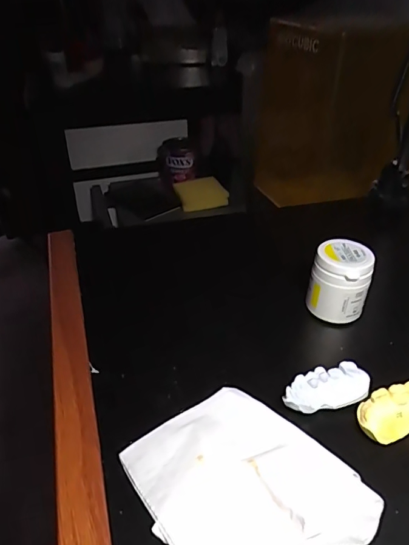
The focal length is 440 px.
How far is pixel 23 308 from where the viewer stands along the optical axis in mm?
1721

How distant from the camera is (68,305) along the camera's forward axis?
0.341m

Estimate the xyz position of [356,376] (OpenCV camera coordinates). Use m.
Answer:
(0.097, 0.066, 0.279)

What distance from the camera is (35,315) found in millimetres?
1718

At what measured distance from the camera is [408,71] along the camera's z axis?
0.452 meters

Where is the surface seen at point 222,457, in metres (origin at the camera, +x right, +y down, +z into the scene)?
(0.010, 0.101, 0.238)

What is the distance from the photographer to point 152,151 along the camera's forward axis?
48.08 inches

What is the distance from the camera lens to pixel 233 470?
9.15 inches

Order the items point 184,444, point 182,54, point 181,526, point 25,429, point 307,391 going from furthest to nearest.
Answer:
point 182,54 > point 25,429 > point 307,391 > point 184,444 > point 181,526

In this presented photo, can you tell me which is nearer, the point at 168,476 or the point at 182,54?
the point at 168,476

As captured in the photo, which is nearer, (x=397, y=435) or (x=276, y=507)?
(x=276, y=507)

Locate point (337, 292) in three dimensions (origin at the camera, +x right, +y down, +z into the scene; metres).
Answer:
(0.099, 0.015, 0.326)

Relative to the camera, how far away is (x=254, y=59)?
93.0cm

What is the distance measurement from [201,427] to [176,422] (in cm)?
1.5

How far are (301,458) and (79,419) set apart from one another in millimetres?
131

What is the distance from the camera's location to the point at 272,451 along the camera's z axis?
24.3cm

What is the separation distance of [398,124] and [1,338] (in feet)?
5.449

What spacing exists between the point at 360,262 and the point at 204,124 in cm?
92.8

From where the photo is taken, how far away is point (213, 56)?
135.4 centimetres

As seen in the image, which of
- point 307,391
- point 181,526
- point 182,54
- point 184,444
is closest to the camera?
point 181,526

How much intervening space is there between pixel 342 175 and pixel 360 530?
722mm

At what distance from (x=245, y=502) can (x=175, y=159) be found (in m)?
0.864
